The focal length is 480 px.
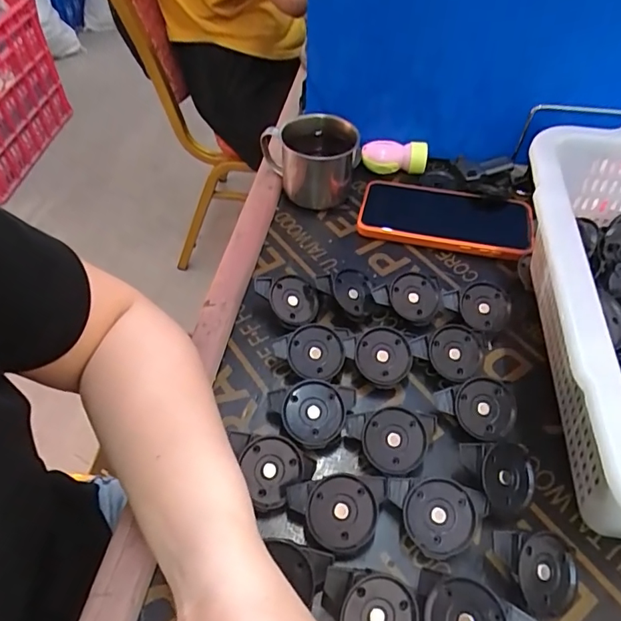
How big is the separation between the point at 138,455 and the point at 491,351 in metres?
0.270

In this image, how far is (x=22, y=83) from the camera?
5.174 ft

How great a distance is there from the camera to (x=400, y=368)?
349mm

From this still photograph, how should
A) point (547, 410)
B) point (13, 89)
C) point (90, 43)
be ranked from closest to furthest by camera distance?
point (547, 410) → point (13, 89) → point (90, 43)

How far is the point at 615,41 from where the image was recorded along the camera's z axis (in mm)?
355

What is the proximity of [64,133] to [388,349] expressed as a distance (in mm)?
1837

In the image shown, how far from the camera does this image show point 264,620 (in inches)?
6.59

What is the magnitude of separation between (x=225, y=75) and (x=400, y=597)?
0.939 metres

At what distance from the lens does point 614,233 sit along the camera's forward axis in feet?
1.221

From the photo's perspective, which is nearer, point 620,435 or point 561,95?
point 620,435

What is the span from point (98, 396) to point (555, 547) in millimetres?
286

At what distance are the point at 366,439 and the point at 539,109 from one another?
1.240 ft

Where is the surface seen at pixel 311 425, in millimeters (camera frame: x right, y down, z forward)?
(1, 78, 323)

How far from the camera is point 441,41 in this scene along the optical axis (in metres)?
0.333

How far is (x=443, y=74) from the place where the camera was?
40.9 centimetres

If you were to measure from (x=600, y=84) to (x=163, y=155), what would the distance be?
143.7 cm

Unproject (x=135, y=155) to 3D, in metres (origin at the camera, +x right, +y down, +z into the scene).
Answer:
(-0.611, -0.539, 1.662)

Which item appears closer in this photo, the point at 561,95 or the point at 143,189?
the point at 561,95

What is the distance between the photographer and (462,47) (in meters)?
0.340

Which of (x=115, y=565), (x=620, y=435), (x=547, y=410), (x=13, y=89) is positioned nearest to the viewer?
(x=620, y=435)

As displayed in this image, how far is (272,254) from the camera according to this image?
0.439 meters

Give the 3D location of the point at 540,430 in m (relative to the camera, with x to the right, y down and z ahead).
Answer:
(0.164, 0.086, 0.341)

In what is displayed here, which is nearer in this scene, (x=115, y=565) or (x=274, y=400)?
(x=115, y=565)
